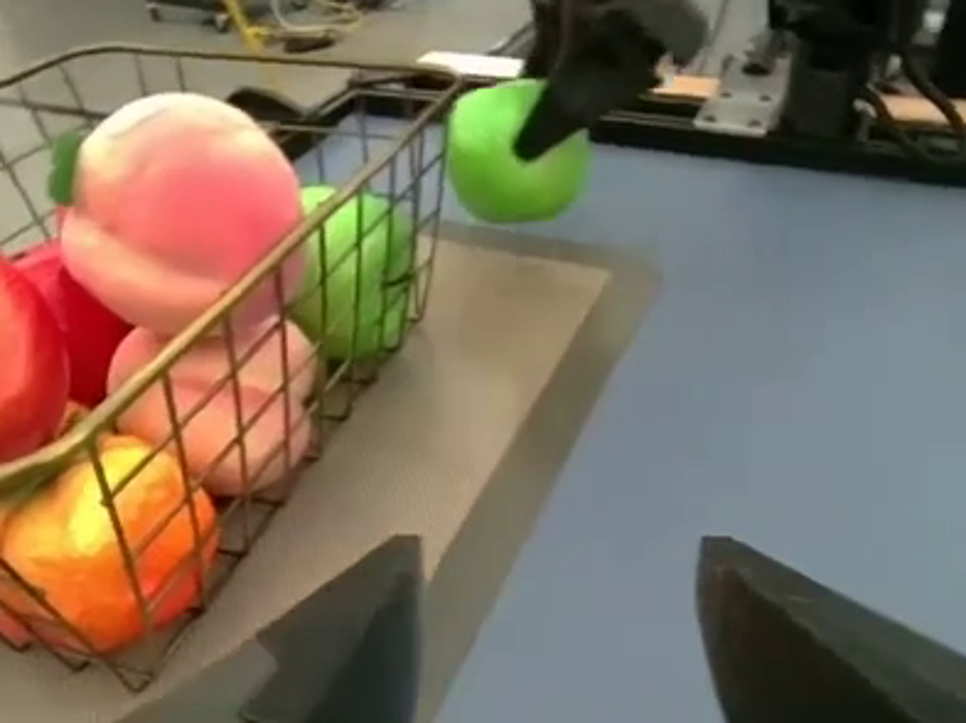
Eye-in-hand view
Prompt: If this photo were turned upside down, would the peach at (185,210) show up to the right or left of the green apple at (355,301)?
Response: right

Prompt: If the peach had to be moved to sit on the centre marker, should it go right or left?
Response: right

